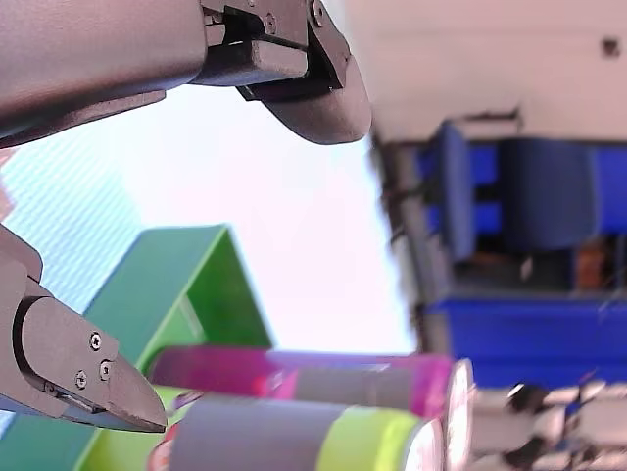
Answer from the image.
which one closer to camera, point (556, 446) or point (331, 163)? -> Point (331, 163).
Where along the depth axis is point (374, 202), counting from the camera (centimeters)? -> 68.8 centimeters.
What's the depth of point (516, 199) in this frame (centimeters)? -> 224.1 centimeters.
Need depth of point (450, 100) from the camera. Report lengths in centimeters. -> 246.3 centimeters.
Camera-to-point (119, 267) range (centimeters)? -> 29.6 centimeters.
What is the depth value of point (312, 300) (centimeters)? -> 52.2 centimeters.
